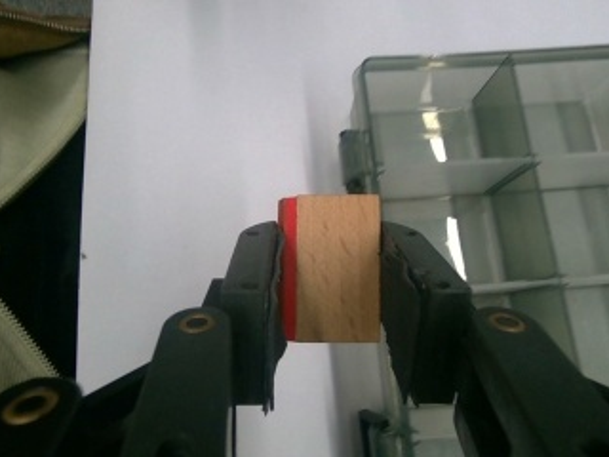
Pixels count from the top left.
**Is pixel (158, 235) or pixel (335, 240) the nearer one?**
pixel (335, 240)

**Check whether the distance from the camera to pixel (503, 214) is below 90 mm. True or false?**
False

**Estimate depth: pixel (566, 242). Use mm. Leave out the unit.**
201

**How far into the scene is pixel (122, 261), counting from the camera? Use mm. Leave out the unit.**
189

